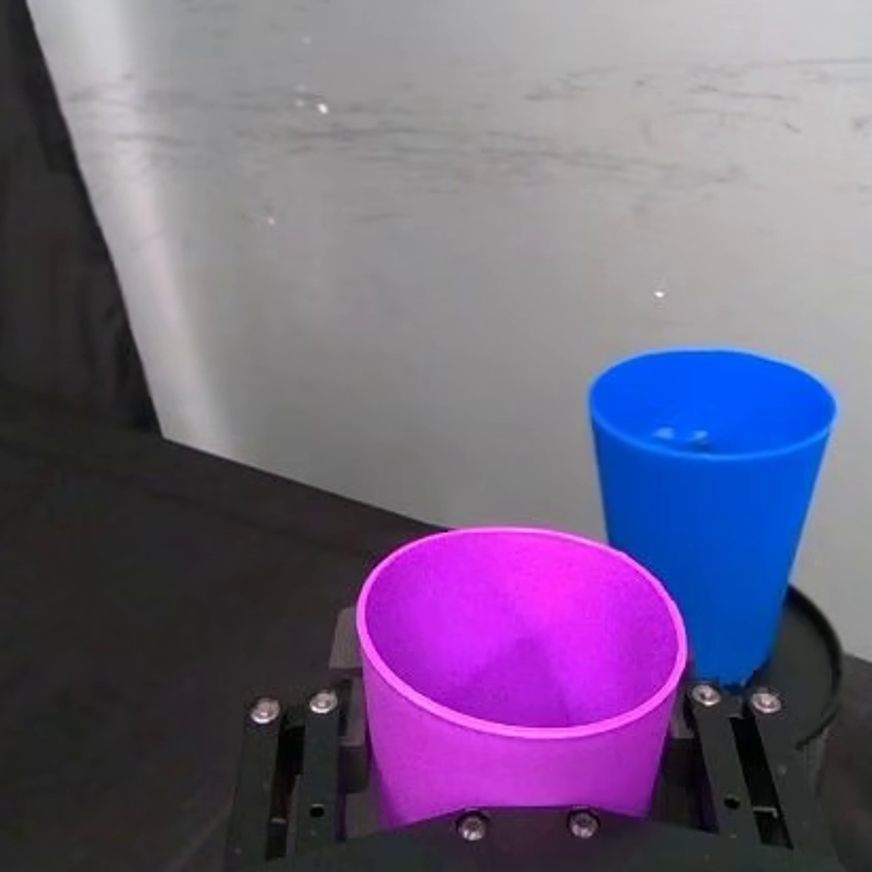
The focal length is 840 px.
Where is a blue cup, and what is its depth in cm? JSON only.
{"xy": [709, 436], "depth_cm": 24.7}
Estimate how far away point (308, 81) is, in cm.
76.0
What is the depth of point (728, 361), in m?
0.246
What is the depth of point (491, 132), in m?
0.681
